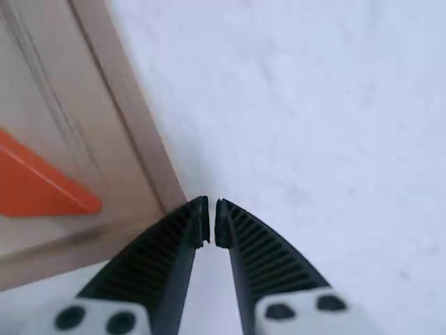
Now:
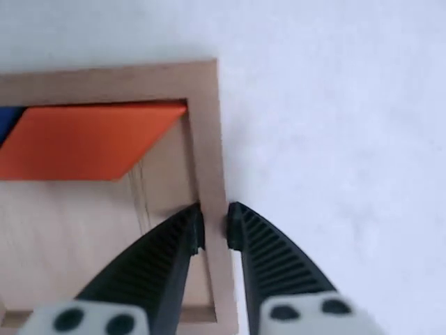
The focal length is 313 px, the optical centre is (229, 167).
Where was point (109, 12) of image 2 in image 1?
out of view
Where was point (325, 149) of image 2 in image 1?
out of view
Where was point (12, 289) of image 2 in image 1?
out of view
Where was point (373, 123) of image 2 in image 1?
out of view
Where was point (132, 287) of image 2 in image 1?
on the gripper
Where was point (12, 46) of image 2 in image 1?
out of view
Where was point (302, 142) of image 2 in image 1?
out of view
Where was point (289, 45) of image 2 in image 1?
out of view
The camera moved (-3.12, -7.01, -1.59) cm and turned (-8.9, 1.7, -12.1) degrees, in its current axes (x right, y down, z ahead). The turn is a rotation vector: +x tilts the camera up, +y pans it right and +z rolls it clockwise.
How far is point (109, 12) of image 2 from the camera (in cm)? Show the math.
In image 1: out of view, so can't triangulate
Depth ≈ 9.2 cm
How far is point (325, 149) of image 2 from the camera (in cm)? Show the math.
In image 1: out of view, so can't triangulate
Depth ≈ 11.0 cm
